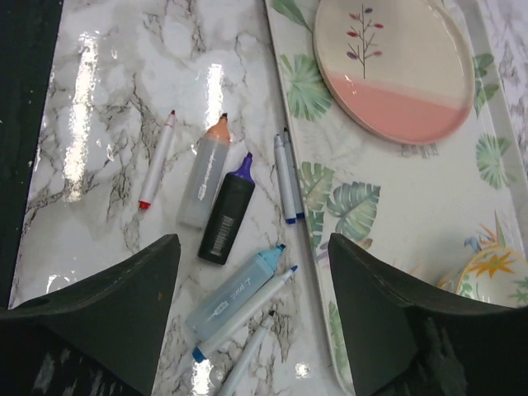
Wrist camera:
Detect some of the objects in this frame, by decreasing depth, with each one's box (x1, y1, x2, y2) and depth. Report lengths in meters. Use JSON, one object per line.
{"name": "pink and white plate", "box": [314, 0, 474, 144], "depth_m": 0.357}
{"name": "leaf print tray", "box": [266, 0, 528, 394], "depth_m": 0.347}
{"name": "floral cup", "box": [438, 247, 528, 308], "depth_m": 0.327}
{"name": "blue marker pen", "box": [283, 128, 305, 219], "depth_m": 0.298}
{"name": "blue marker pen", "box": [274, 134, 296, 224], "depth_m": 0.298}
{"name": "black purple highlighter", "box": [198, 153, 255, 265], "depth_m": 0.269}
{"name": "orange highlighter", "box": [178, 113, 230, 229], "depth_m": 0.264}
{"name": "red marker pen", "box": [139, 111, 175, 210], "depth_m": 0.259}
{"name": "blue marker pen", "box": [186, 244, 285, 341], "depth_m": 0.251}
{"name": "blue marker pen", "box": [192, 266, 297, 363], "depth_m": 0.247}

